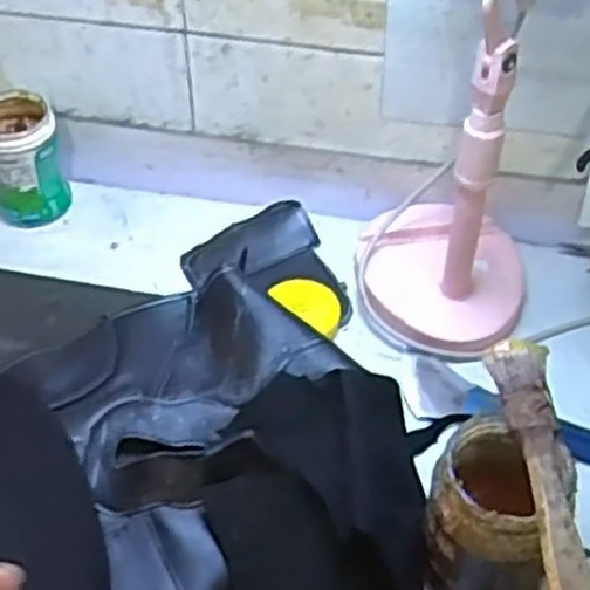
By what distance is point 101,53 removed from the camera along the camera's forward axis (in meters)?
0.630

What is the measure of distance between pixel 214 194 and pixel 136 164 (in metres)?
0.062

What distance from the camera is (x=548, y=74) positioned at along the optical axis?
57.3 centimetres

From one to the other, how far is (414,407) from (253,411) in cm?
11.0

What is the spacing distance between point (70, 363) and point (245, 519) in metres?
0.147

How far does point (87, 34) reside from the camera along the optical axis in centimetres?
62.1

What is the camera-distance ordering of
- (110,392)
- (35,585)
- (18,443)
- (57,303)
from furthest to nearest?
(57,303)
(110,392)
(18,443)
(35,585)

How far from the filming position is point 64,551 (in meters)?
0.430

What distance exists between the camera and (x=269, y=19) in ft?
1.921

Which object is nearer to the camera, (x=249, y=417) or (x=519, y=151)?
(x=249, y=417)

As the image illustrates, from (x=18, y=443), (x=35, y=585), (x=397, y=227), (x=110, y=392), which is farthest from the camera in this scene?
(x=397, y=227)

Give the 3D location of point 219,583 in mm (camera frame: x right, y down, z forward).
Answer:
(-36, 139, 441)

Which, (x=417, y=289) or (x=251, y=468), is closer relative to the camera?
(x=251, y=468)

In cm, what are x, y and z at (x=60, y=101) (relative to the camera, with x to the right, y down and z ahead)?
(-16.6, -13.7, 65.7)

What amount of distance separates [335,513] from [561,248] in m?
0.288

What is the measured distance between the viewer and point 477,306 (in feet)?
1.883

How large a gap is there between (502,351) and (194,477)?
6.52 inches

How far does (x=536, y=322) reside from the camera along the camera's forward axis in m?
0.590

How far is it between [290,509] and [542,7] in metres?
0.331

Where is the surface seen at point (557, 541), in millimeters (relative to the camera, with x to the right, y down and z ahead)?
(107, 101, 367)

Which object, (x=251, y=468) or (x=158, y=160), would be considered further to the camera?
(x=158, y=160)

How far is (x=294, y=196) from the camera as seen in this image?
66.1 centimetres

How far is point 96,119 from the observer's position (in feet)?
2.190
